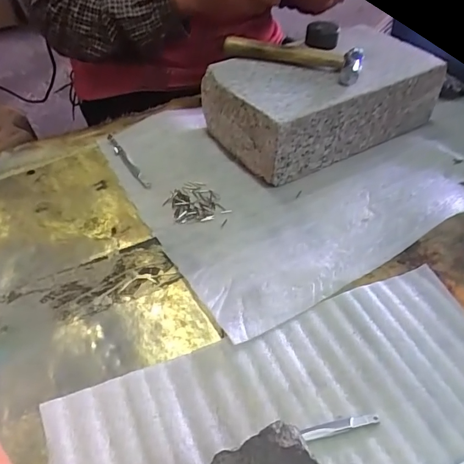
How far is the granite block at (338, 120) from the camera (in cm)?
50.2
